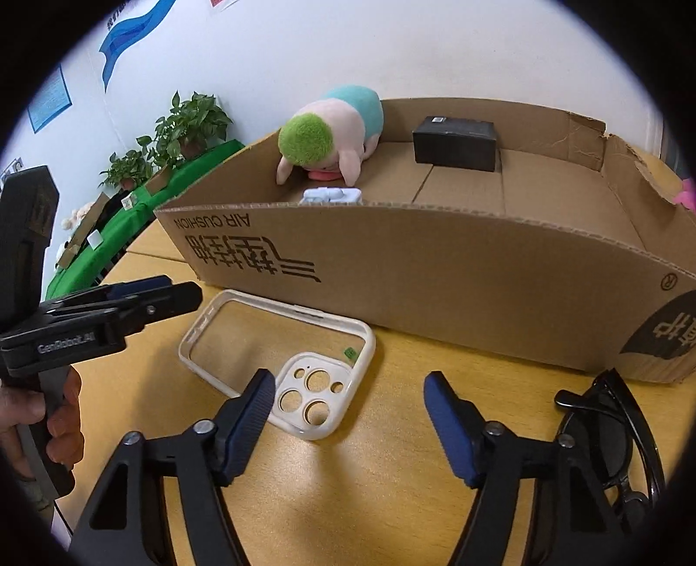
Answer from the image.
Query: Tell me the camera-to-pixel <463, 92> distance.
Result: approximately 56.7 centimeters
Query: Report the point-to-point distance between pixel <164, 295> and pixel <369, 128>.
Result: approximately 29.7 centimeters
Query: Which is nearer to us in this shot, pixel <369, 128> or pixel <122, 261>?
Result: pixel <369, 128>
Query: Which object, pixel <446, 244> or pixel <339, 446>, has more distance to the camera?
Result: pixel <339, 446>
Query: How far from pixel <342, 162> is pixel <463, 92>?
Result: approximately 67.0 centimeters
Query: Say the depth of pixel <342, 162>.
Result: approximately 25.7 centimeters
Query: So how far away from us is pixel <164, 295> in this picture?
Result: approximately 12.8 centimeters
